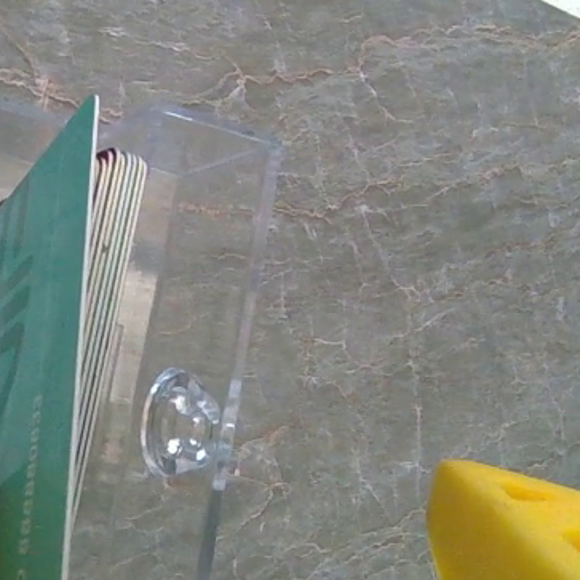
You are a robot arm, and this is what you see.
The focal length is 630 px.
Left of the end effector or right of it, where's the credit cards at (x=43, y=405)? left
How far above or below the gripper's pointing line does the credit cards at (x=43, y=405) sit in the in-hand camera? up: 0.017 m
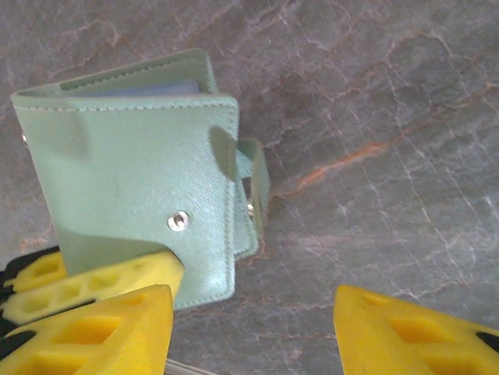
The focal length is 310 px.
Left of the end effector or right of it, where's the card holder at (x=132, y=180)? left
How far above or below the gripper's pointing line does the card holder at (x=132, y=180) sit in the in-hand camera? up: 0.023 m
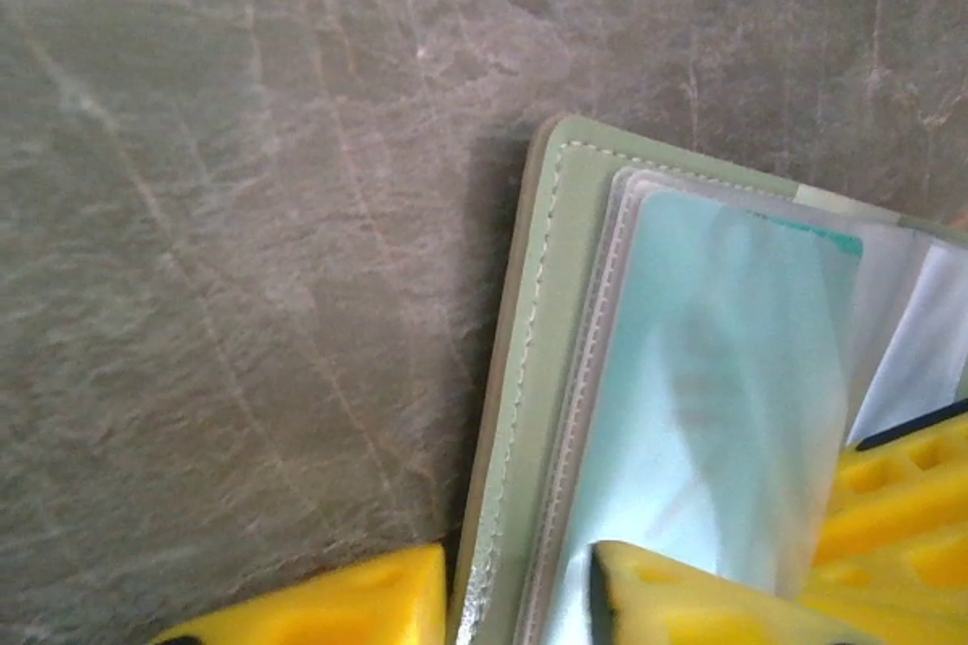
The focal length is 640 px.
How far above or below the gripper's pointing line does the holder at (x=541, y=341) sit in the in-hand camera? up: 0.035 m
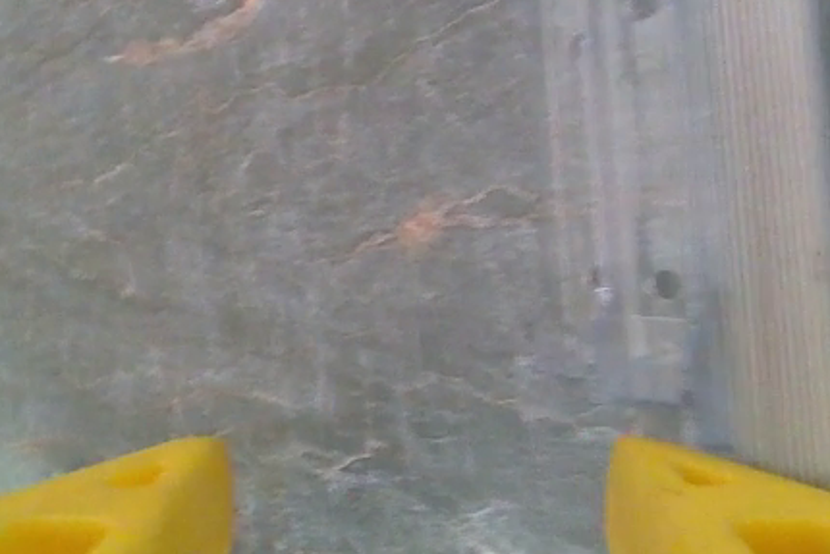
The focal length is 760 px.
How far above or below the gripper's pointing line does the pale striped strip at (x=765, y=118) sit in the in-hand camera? up: 0.042 m
